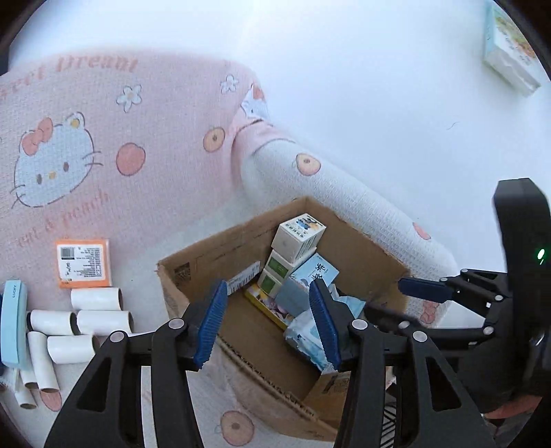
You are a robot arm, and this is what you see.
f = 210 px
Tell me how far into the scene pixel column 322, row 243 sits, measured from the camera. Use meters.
Maybe 0.400 meters.

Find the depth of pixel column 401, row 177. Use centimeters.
Maybe 41.4 centimeters.

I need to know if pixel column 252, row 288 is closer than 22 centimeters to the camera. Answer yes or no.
No.

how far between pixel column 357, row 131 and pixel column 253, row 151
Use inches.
Around 9.7 inches.

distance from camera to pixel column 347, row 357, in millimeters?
Close to 62 millimeters.

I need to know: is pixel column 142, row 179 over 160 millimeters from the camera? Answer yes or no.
Yes.

